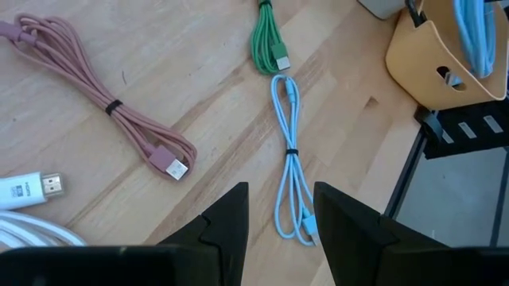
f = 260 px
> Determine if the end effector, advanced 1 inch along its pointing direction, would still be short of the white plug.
Yes.
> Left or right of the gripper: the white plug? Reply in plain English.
Left for the white plug.
